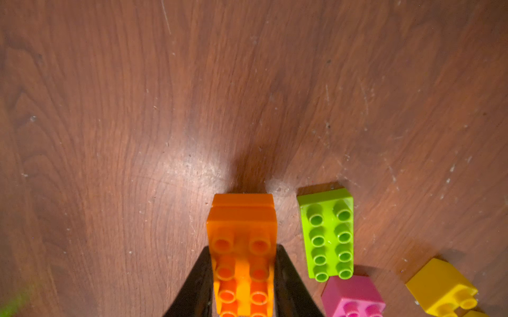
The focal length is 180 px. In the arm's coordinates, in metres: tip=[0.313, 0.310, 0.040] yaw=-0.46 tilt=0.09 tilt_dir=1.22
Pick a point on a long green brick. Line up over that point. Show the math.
Long green brick: at (327, 207)
Going straight down, the gripper lands at: (247, 257)
Offset right in the picture ≈ 0.048 m
Offset up in the picture ≈ 0.015 m
Picture right, in the arm's axes = (cos(yaw), sin(yaw)) = (cos(-0.46), sin(-0.46)) = (0.896, -0.444)
Picture up, in the arm's axes = (-sin(yaw), cos(yaw)) = (0.444, 0.896)
Move = offset right · picture right + offset up · picture up = 0.048 · (0.896, -0.444) + 0.015 · (0.444, 0.896) = (0.050, -0.008) m
Goal = tip + move = (0.313, 0.310) + (0.050, -0.008) = (0.363, 0.302) m
Distance to move = √(0.050² + (-0.008)²) = 0.051 m
Lined up before moving (within 0.02 m)? 0.051 ≥ 0.02, so no
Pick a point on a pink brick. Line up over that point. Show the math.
Pink brick: at (350, 297)
Going straight down, the gripper lands at: (247, 257)
Offset right in the picture ≈ 0.074 m
Offset up in the picture ≈ -0.052 m
Picture right, in the arm's axes = (cos(yaw), sin(yaw)) = (cos(-0.46), sin(-0.46)) = (0.896, -0.444)
Picture up, in the arm's axes = (-sin(yaw), cos(yaw)) = (0.444, 0.896)
Move = offset right · picture right + offset up · picture up = 0.074 · (0.896, -0.444) + (-0.052) · (0.444, 0.896) = (0.043, -0.079) m
Goal = tip + move = (0.313, 0.310) + (0.043, -0.079) = (0.356, 0.231) m
Distance to move = √(0.043² + (-0.079)²) = 0.090 m
Lined up before moving (within 0.02 m)? 0.090 ≥ 0.02, so no
